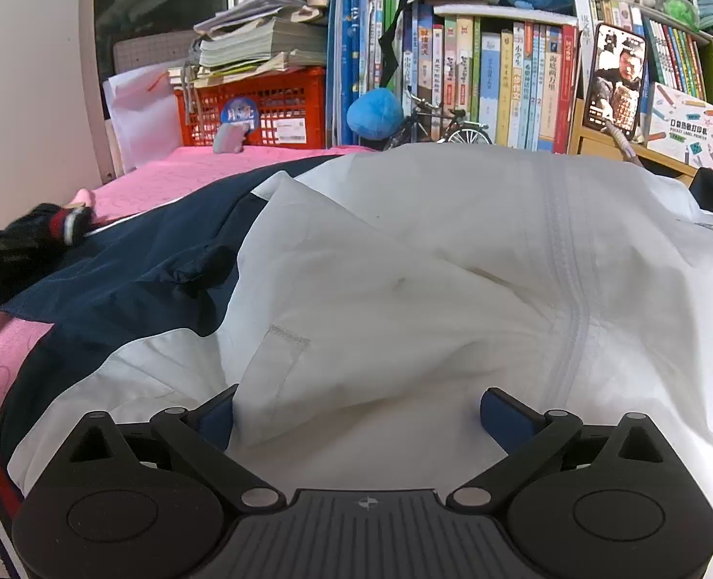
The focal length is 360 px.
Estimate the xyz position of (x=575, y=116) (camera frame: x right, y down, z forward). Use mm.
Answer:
(276, -226, 361)

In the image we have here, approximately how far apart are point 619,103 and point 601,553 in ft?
1.70

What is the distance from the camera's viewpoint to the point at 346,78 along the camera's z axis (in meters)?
0.48

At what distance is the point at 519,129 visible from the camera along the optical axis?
437mm

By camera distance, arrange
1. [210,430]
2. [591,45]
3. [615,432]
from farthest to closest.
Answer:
1. [591,45]
2. [210,430]
3. [615,432]

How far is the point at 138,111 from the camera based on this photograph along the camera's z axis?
557 millimetres

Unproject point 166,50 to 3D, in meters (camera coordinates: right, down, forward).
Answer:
(-0.403, -0.509, 0.563)

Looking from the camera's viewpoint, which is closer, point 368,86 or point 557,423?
point 557,423

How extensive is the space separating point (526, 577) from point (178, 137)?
32.75 inches

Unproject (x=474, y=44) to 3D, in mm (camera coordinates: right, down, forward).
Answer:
(159, -343, 399)

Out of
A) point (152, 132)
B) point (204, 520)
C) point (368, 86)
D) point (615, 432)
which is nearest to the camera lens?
point (204, 520)

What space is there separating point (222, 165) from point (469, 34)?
0.41m

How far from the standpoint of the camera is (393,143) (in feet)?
1.57

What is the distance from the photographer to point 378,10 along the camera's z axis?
1.329 ft

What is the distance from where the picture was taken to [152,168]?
56.9cm

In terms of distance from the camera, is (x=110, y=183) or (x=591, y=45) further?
(x=110, y=183)

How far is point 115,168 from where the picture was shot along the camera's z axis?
0.56 m

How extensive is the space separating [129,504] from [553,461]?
0.09 metres

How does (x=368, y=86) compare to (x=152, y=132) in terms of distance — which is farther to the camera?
(x=152, y=132)

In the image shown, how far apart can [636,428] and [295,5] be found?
2.051ft

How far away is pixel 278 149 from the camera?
0.56 metres

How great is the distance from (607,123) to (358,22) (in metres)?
0.37

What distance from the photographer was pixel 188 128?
64.8cm
